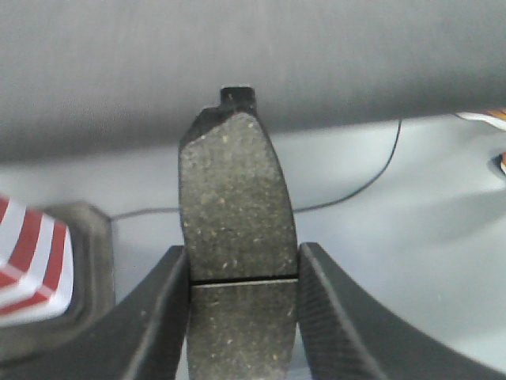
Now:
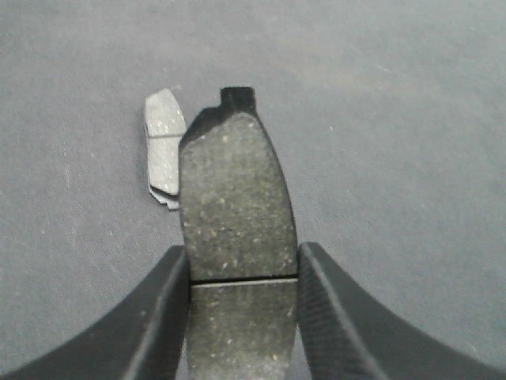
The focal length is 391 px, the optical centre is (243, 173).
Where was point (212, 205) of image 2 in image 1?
moved
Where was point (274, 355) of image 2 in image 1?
moved
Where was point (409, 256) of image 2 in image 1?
[315, 13]
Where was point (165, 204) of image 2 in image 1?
out of view
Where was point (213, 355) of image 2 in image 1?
moved
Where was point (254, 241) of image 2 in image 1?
moved
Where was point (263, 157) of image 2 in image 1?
moved
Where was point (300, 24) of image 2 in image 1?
out of view
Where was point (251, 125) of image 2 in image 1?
moved
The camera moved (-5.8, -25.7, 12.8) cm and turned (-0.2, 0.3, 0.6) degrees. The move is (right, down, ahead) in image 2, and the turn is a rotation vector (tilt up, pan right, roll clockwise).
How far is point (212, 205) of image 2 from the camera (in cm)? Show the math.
Same point in image 1: it moved, so can't triangulate
Estimated depth ≈ 11.8 cm
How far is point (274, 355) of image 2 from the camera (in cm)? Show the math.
Same point in image 1: it moved, so can't triangulate
Estimated depth ≈ 12.4 cm
